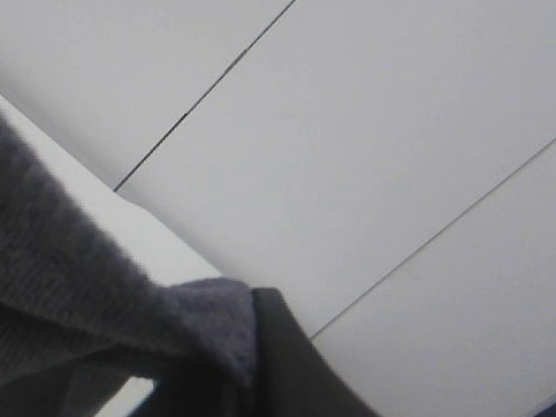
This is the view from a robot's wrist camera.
How far does point 282,105 lie from the point of view of this shot in centimeters? Leave out the unit.
Answer: 61.4
Give me the depth of point 284,152. Measure in centimeters. Leave out the unit.
Answer: 63.2
Taking 30 centimetres as the threshold, is point 462,325 beyond it from the camera? True or false?
Answer: True
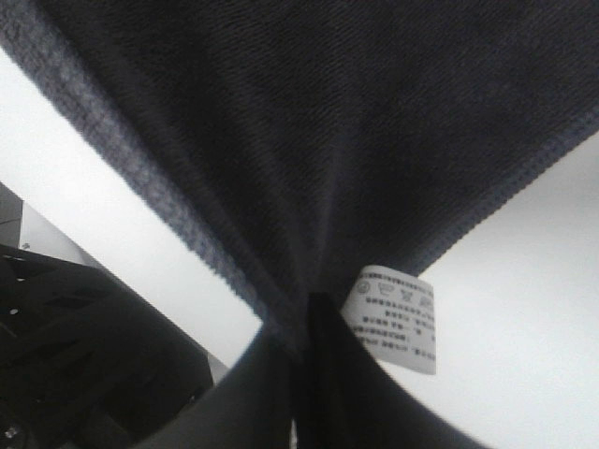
How far does point 105,181 lie from the point of view of this shot in centimeters? Leave out the unit.
Answer: 23.2
Give me the depth of point 402,395. Measure in centimeters. Leave out the unit.
Answer: 7.5
Taking 5 centimetres as the threshold, is point 235,390 beyond it from the camera? True or false?
Answer: True
